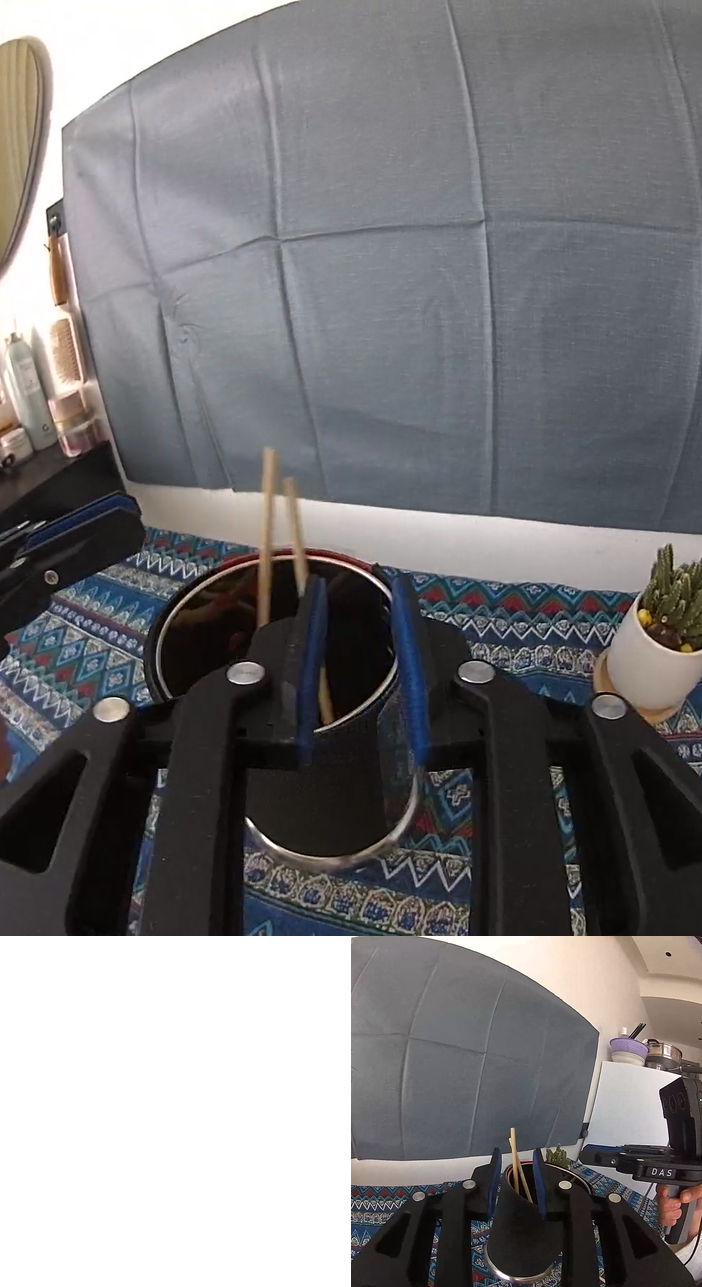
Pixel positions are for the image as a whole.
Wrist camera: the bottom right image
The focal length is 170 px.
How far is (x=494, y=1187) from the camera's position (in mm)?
82

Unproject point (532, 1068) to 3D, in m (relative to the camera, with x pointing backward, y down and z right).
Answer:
(-0.529, -0.140, 0.021)

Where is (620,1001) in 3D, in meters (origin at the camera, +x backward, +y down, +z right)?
(-0.889, -0.807, 0.713)

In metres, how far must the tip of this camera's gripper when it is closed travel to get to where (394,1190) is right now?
0.309

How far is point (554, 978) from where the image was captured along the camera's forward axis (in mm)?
485

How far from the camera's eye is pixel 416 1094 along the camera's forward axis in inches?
12.77

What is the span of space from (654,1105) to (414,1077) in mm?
915

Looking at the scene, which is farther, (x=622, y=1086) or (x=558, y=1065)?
(x=622, y=1086)

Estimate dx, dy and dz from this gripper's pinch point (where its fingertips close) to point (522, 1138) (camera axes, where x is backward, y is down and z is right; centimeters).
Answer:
(-45.5, 6.1, -0.5)

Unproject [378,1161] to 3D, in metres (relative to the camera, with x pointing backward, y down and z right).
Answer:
(-0.285, 0.129, -0.374)

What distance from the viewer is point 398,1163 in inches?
12.75

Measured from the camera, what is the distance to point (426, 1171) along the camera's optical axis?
0.381 meters

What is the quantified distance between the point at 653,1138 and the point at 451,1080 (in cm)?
84.5

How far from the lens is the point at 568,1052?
632 mm

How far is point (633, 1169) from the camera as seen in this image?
0.400 feet

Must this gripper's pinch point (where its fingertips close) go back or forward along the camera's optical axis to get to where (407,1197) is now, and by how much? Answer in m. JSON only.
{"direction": "forward", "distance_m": 0.102}

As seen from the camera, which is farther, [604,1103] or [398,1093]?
[604,1103]

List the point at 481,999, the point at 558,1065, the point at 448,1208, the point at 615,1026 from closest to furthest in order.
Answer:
the point at 448,1208, the point at 481,999, the point at 558,1065, the point at 615,1026

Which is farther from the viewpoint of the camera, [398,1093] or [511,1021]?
[511,1021]

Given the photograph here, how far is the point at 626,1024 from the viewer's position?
3.318 ft

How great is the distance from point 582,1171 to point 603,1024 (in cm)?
77.2

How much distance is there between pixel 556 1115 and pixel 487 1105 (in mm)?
320

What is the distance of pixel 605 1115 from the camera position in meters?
0.815

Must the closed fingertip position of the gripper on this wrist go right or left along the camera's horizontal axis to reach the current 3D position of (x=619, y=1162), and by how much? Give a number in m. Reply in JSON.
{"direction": "right", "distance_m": 0.101}

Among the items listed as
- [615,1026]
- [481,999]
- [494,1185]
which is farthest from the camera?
[615,1026]

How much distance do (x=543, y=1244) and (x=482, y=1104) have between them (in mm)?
382

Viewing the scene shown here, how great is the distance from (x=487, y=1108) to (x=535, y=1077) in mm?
194
